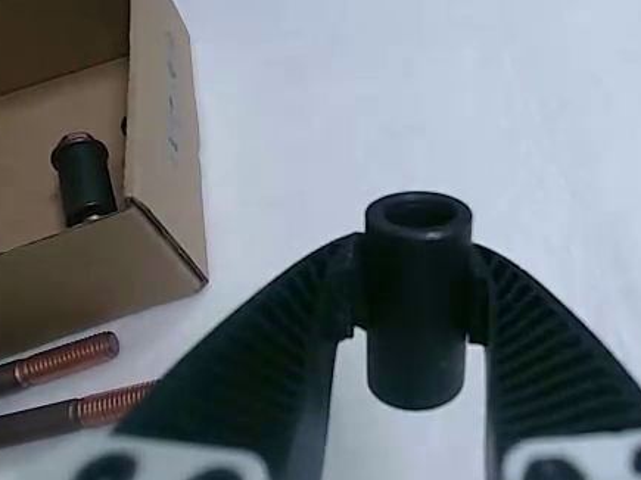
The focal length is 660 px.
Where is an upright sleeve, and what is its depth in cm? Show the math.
Pixel: (419, 304)
Edge pixels: (420, 192), (420, 410)
Apparent size = 410 - 192 = 218 px
Real size ~ 4.2 cm
Depth = focal length * real size / apparent size = 660 * 4.2 / 218 = 12.7 cm
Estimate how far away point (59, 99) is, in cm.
29.7
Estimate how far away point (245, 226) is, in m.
0.240
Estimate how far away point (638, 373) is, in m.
0.184
